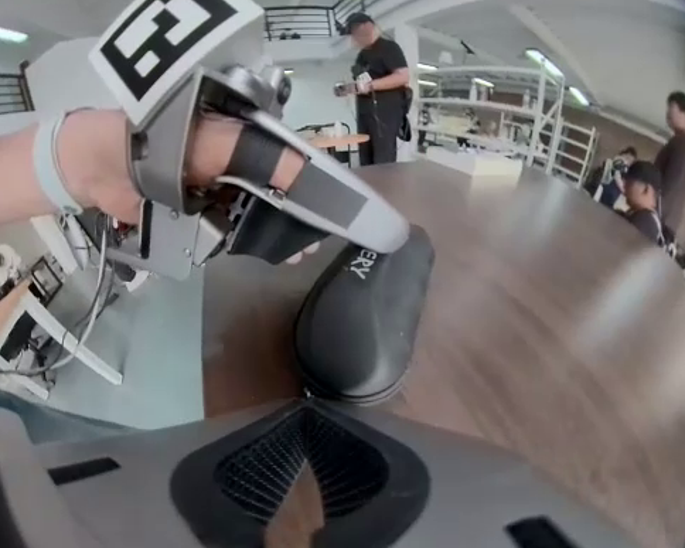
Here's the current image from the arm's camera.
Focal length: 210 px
- Give the depth of point [333, 220] relative to the camera. Answer in m.
- I'd say 0.121 m.
- For point [150, 336] and point [480, 425], which is farther from the camera?
- Point [150, 336] sits farther back.
- Is point [358, 279] more than 0.2 m from where the picture was taken?
- no
- Depth of point [314, 366] from the viewer? Answer in m.
- Maybe 0.125 m.
- Estimate the camera's range to point [346, 383]. Answer in m.
- Looks like 0.120 m.
- Give the depth of point [285, 162] relative to the camera. Answer in m.
- Around 0.109 m.
